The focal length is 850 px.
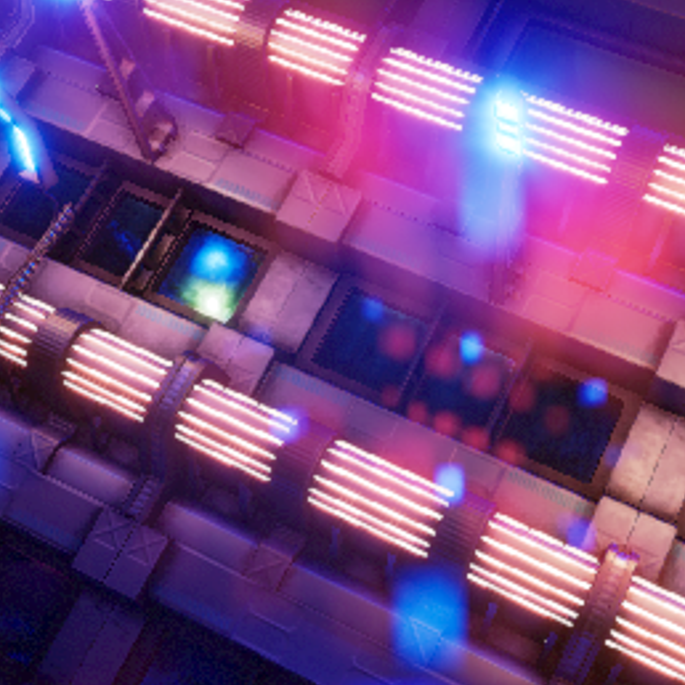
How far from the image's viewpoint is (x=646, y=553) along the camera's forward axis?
27.9 feet

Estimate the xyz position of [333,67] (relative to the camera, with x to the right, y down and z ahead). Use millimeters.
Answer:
(-22, -3297, 10741)

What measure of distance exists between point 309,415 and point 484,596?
294cm

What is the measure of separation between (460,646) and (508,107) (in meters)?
5.41

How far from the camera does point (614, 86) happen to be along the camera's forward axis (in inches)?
456

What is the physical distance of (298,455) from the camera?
29.1ft

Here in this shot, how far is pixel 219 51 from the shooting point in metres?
11.6

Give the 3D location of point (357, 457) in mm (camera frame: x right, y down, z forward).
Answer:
(205, 1231, 8863)

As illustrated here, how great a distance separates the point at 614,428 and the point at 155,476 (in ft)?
17.5

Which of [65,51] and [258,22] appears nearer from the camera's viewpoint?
[258,22]

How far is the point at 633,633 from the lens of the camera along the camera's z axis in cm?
764

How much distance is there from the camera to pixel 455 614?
353 inches

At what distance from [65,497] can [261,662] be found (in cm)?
301

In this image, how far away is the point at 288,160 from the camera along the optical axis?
37.1 feet

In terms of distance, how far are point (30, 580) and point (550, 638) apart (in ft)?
20.9

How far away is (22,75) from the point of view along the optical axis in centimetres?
1247

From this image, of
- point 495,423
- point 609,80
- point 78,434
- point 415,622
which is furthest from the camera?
point 609,80

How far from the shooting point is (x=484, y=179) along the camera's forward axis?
10.5 m

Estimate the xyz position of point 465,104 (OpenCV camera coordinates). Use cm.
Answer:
(152, -276, 1013)

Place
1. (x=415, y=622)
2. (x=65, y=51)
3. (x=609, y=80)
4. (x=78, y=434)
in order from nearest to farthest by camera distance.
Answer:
(x=415, y=622) < (x=78, y=434) < (x=609, y=80) < (x=65, y=51)

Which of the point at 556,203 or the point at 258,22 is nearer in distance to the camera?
the point at 556,203

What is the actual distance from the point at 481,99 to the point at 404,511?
486 centimetres
